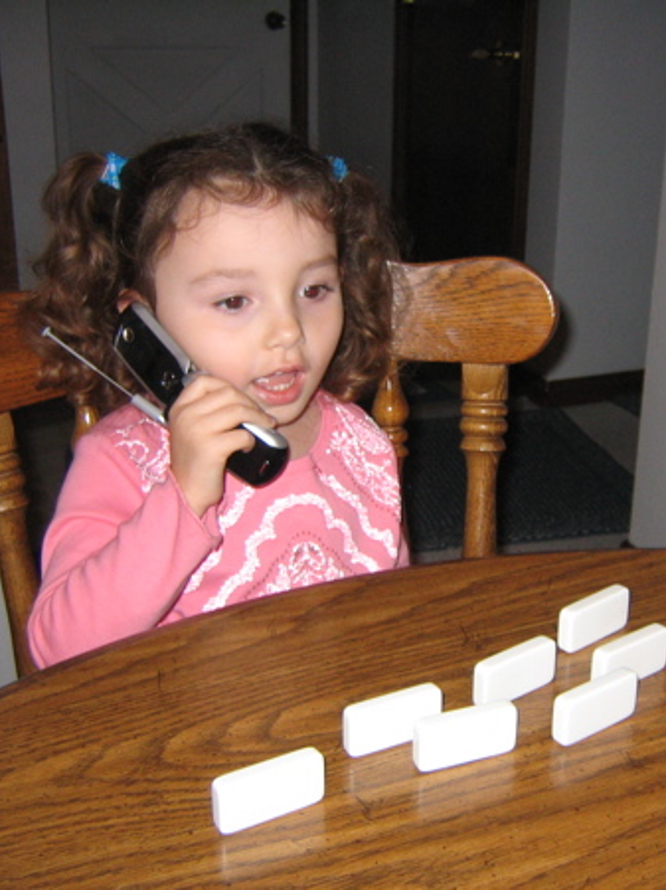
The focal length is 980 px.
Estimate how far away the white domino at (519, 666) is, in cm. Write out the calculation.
Endpoints: (472, 691), (556, 654)
True size ≈ 5.7 cm
Size in pixels = √((556 − 472)² + (691 − 654)²) = 92 px
Depth = focal length × true size ÷ size in pixels = 980 × 5.7 ÷ 92 = 60.7 cm
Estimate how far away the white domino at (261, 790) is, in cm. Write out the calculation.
Endpoints: (211, 810), (325, 772)
True size ≈ 6.1 cm
Size in pixels = √((325 − 211)² + (810 − 772)²) = 120 px
Depth = focal length × true size ÷ size in pixels = 980 × 6.1 ÷ 120 = 49.8 cm
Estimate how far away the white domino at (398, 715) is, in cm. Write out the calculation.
Endpoints: (342, 735), (442, 704)
True size ≈ 5.9 cm
Size in pixels = √((442 − 342)² + (735 − 704)²) = 105 px
Depth = focal length × true size ÷ size in pixels = 980 × 5.9 ÷ 105 = 55.1 cm
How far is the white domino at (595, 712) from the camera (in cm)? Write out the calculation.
Endpoints: (551, 727), (638, 685)
True size ≈ 5.6 cm
Size in pixels = √((638 − 551)² + (727 − 685)²) = 97 px
Depth = focal length × true size ÷ size in pixels = 980 × 5.6 ÷ 97 = 56.6 cm
